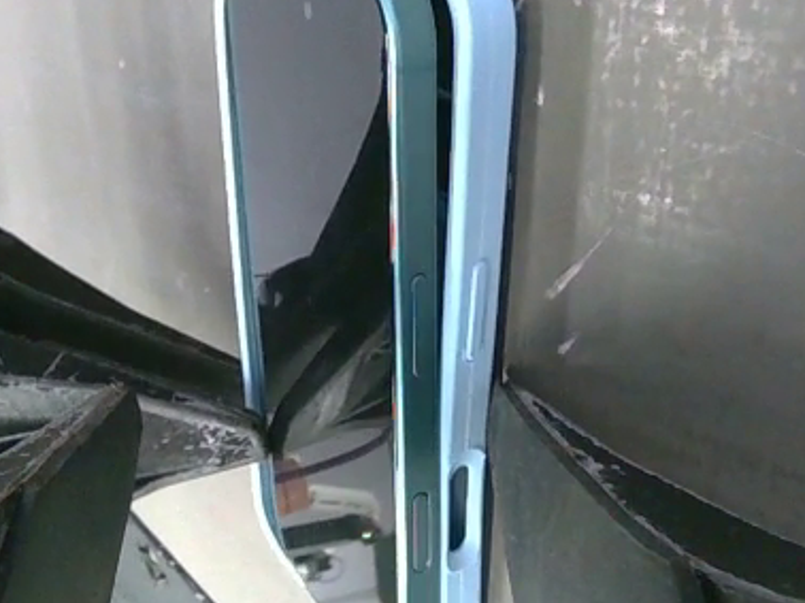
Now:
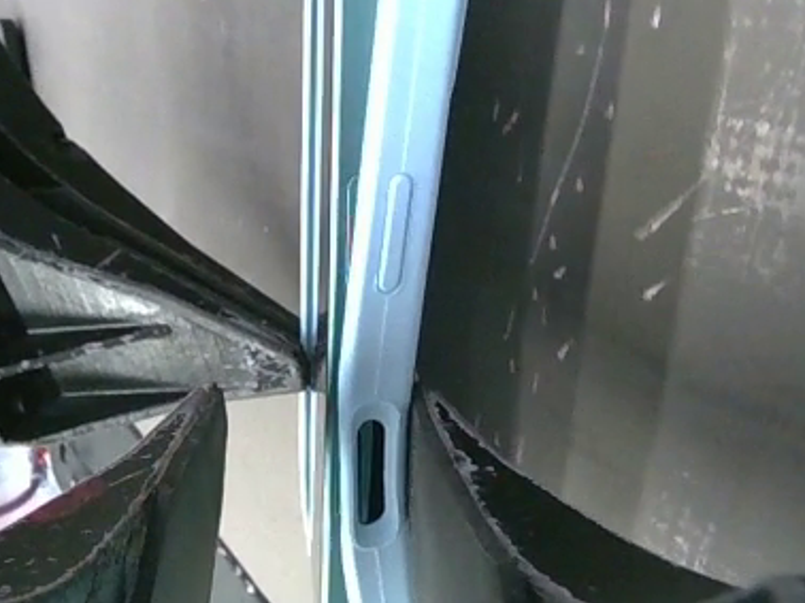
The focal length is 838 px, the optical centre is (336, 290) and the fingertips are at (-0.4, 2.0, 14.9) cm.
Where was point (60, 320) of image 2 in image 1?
[10, 428]
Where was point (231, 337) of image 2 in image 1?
[188, 421]
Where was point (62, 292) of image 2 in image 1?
[9, 404]
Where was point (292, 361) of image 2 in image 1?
[252, 432]
